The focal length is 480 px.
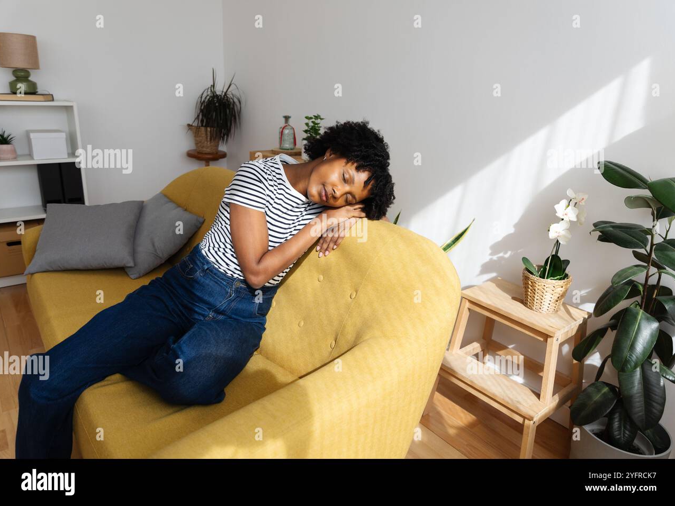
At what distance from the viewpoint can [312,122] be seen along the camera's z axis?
292 centimetres

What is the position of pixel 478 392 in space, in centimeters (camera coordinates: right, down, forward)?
(53, 52, 179)

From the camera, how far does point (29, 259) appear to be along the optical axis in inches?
92.7

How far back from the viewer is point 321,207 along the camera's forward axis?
5.18 feet

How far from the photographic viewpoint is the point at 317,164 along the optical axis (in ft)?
4.81

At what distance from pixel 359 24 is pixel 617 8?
4.43 feet

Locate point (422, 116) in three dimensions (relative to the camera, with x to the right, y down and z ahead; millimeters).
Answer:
(417, -669, 2333)

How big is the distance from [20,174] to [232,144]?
1.53 metres

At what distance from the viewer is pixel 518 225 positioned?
201cm

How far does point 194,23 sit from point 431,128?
245 centimetres

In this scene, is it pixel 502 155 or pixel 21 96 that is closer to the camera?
pixel 502 155

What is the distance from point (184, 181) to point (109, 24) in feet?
5.60

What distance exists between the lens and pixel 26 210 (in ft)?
10.6

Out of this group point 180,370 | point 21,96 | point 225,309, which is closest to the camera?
point 180,370

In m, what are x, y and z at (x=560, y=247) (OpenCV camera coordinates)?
(0.89, -0.02, 1.89)

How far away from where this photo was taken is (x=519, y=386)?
178 centimetres

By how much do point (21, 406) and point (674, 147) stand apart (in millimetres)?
2153

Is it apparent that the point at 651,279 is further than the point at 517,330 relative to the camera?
No

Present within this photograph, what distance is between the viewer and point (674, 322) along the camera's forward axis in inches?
57.9

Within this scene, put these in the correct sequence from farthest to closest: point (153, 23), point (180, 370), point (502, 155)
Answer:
1. point (153, 23)
2. point (502, 155)
3. point (180, 370)

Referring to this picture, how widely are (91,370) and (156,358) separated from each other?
0.70ft

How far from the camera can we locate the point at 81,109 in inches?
135

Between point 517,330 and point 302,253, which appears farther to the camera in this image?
point 517,330
